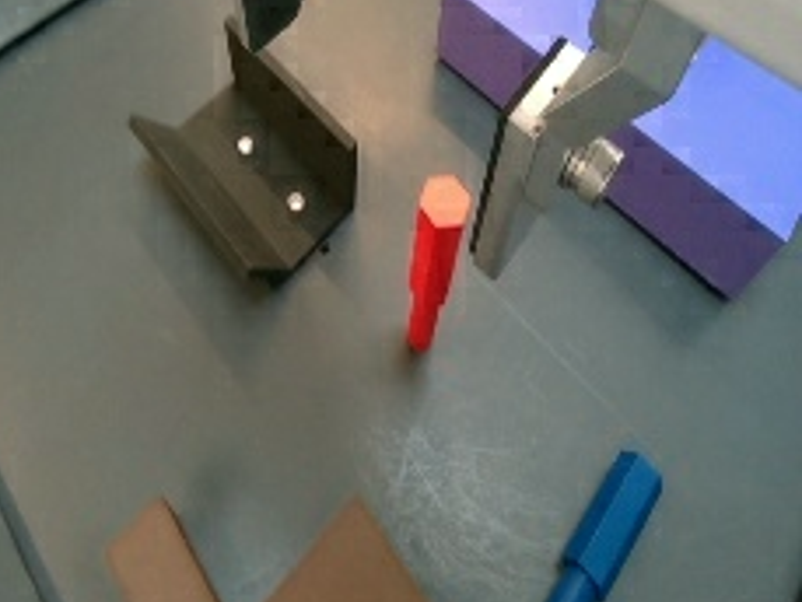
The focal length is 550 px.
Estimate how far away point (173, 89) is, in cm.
40.5
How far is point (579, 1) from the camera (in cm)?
36.5
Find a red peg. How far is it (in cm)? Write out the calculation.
Location: (446, 204)
Endpoints: (413, 257), (454, 267)
Apparent size = √((454 - 413)² + (267 - 257)²) = 42 px
True size ≈ 1.9 cm
Depth = focal length · true size / apparent size = 550 · 1.9 / 42 = 24.9 cm
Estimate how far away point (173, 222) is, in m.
0.35
